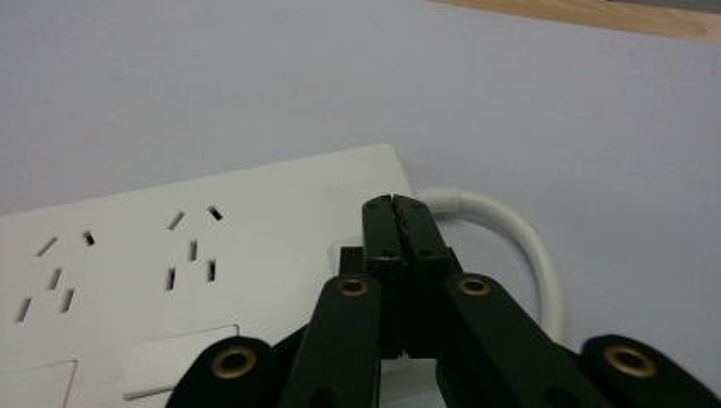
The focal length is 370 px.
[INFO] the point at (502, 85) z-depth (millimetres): 207
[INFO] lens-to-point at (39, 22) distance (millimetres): 302
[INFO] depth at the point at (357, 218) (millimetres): 125
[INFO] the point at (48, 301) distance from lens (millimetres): 112
